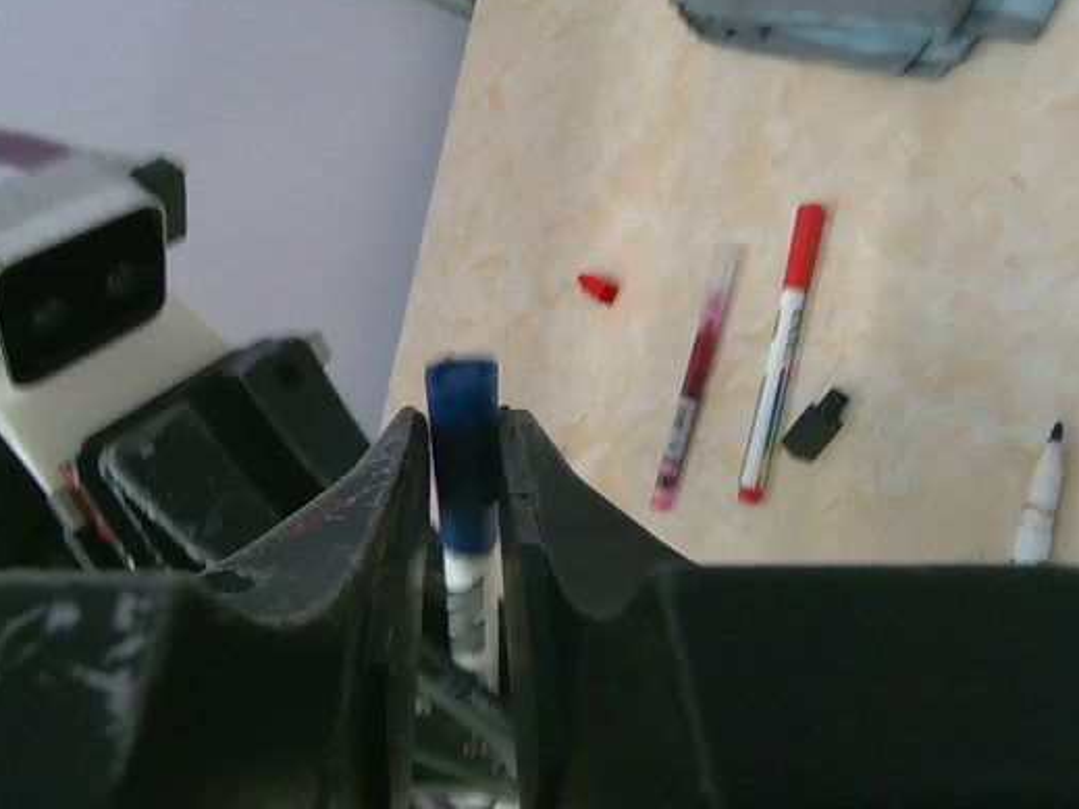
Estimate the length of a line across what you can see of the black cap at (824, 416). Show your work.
True size ≈ 3.4 cm
Edges: (793, 456), (843, 393)
Apparent size = sqrt((843 - 793)^2 + (456 - 393)^2) = 80 px
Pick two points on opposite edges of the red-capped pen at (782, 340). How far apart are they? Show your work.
True size ≈ 14.1 cm
Edges: (747, 503), (813, 202)
Apparent size = sqrt((813 - 747)^2 + (503 - 202)^2) = 308 px
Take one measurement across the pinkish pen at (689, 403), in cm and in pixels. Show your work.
True size ≈ 14.0 cm
Edges: (661, 510), (730, 249)
Apparent size = sqrt((730 - 661)^2 + (510 - 249)^2) = 270 px
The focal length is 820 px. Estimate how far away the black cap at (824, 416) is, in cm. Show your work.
Distance = focal length * true size / apparent size = 820 * 3.4 / 80 = 34.9 cm
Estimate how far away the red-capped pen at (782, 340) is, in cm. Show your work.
Distance = focal length * true size / apparent size = 820 * 14.1 / 308 = 37.5 cm
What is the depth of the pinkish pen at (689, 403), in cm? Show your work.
Distance = focal length * true size / apparent size = 820 * 14.0 / 270 = 42.5 cm
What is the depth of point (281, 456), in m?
0.20
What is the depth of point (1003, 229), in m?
0.30
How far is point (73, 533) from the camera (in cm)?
18.4
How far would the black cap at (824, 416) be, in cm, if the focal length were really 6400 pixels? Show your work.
Distance = focal length * true size / apparent size = 6400 * 3.4 / 80 = 272.0 cm
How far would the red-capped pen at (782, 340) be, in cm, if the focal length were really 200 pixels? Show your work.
Distance = focal length * true size / apparent size = 200 * 14.1 / 308 = 9.2 cm
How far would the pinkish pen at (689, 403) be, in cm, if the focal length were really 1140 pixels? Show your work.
Distance = focal length * true size / apparent size = 1140 * 14.0 / 270 = 59.1 cm
